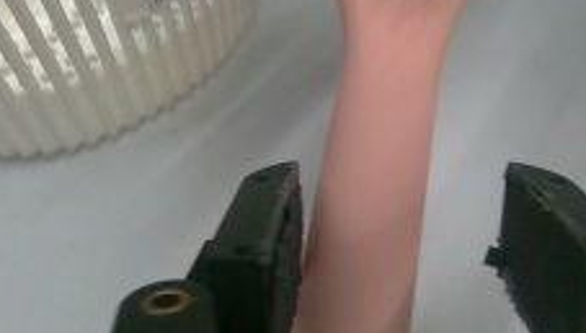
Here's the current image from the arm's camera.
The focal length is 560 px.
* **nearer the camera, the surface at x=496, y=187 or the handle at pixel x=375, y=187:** the handle at pixel x=375, y=187
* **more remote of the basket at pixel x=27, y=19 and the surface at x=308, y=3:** the surface at x=308, y=3
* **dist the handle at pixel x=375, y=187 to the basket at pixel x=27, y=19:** 11.5 cm
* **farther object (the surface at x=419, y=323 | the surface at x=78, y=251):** the surface at x=78, y=251
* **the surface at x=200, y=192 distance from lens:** 19.6 cm
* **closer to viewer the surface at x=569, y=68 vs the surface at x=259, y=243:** the surface at x=259, y=243
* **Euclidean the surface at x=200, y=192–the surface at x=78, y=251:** 4.2 cm
